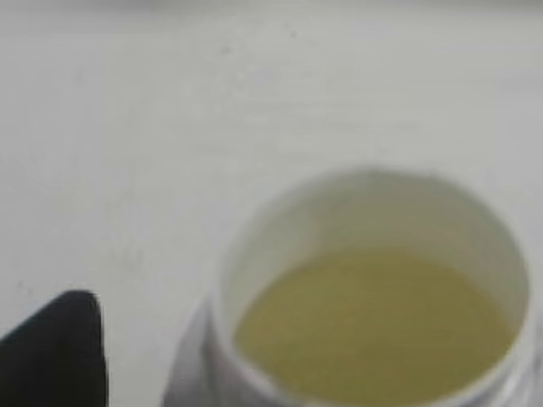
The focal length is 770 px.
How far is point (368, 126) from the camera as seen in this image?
0.948 ft

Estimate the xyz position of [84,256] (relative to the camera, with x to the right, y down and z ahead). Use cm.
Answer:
(-5.7, 1.6, 25.2)

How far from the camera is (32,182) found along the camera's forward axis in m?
0.279

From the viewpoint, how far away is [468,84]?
308 millimetres

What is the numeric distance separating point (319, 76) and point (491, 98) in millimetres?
71

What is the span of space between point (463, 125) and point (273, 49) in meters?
0.093

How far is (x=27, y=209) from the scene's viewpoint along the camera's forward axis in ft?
0.883

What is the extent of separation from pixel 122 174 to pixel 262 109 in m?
0.059

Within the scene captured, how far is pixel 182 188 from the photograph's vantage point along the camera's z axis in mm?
271

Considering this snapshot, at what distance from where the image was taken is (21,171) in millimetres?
284

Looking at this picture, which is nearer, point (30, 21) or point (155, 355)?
point (155, 355)

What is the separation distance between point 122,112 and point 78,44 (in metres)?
0.059

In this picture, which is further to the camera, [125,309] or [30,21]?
[30,21]

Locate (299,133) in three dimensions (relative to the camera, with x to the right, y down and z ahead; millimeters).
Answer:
(10, -26, 288)

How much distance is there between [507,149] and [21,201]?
0.169 metres

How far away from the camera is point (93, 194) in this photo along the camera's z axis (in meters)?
0.273

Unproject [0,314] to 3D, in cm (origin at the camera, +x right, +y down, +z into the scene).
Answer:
(-7.6, 3.1, 23.7)

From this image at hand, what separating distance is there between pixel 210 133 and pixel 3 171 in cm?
7.2

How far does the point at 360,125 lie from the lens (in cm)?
29.0

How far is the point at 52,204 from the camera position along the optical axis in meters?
0.270

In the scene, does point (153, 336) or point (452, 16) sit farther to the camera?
point (452, 16)
